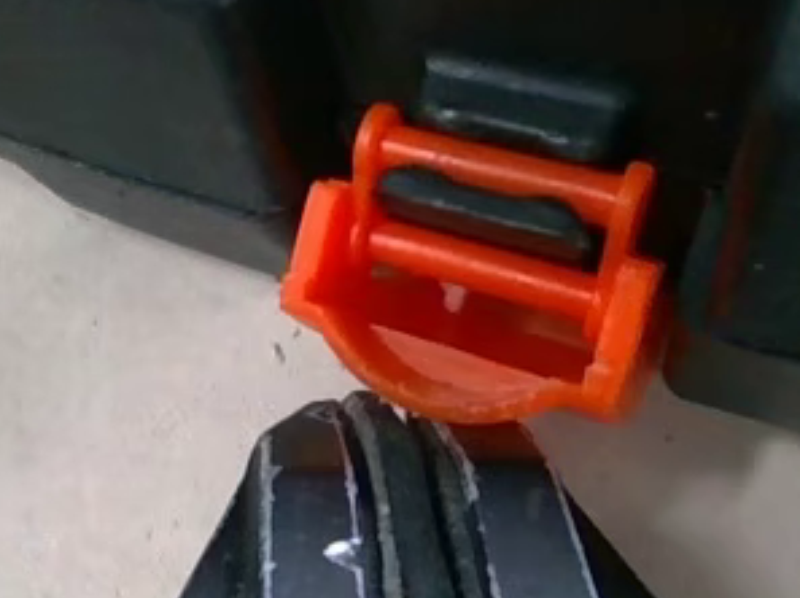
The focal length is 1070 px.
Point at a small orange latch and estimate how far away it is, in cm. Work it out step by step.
Position in the image: (475, 284)
Edges: (447, 420), (507, 152)
Size in pixels = sqrt((507 - 447)^2 + (420 - 152)^2) = 275 px
Real size ≈ 2.0 cm
Distance = focal length * real size / size in pixels = 1070 * 2.0 / 275 = 7.8 cm
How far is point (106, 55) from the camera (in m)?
0.08
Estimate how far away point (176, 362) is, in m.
0.12
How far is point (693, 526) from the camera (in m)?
0.10
